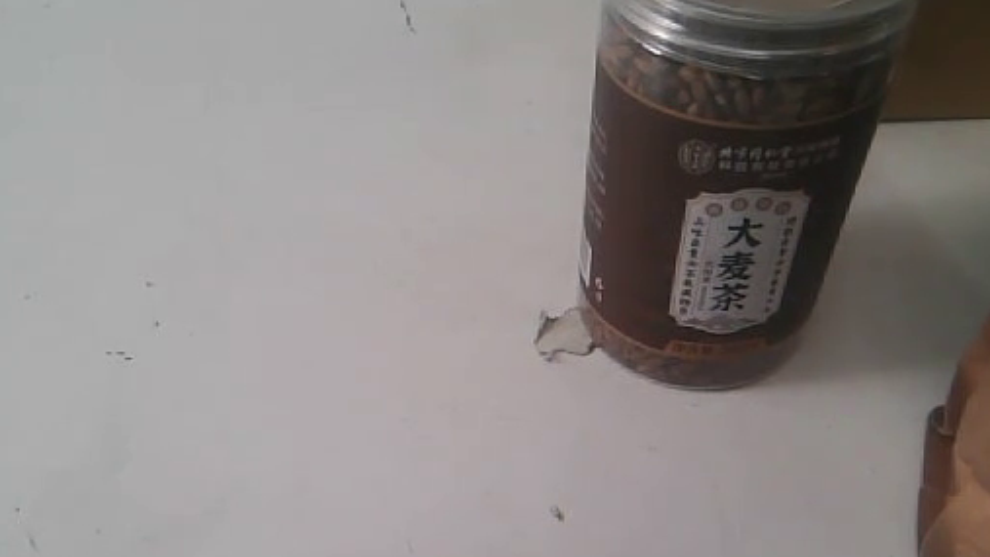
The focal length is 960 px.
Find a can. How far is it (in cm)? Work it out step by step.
Location: (737, 174)
Edges: (588, 136), (855, 183)
Size in the image = sqrt((855 - 588)**2 + (183 - 136)**2) = 271 px
Actual size ~ 6.9 cm
Depth = focal length * actual size / size in the image = 960 * 6.9 / 271 = 24.4 cm
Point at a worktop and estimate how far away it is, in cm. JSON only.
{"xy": [149, 257], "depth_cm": 34.1}
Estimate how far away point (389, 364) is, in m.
0.305
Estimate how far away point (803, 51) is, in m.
0.210
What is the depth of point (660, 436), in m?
0.284
